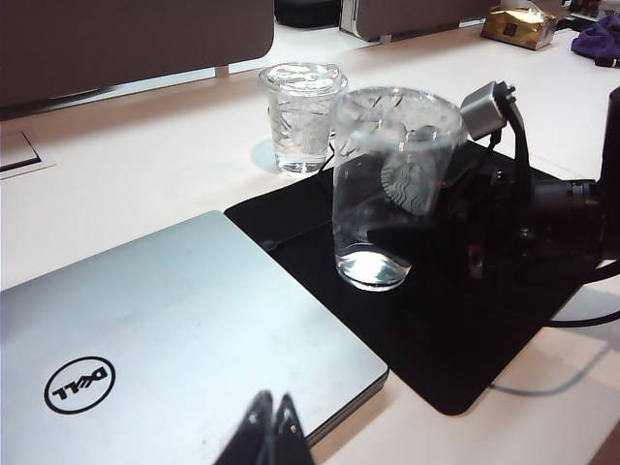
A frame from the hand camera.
(1) Could you estimate how far the laptop at pixel (140,349) is from the fingertips of the gripper? Use cm.
Solution: 23.4
